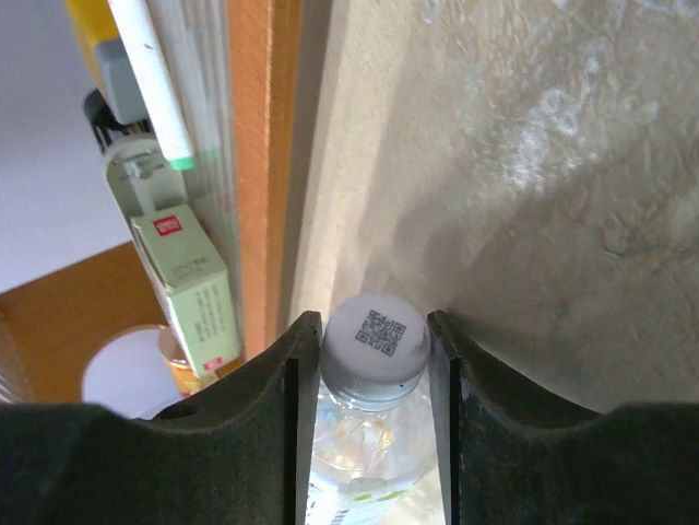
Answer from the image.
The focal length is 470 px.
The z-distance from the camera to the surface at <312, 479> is 5.8 inches.
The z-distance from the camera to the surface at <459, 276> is 5.2 inches.
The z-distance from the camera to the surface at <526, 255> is 4.2 inches.
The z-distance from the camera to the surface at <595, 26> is 2.9 inches.
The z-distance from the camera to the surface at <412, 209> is 5.3 inches.
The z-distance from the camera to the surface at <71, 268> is 15.8 inches.
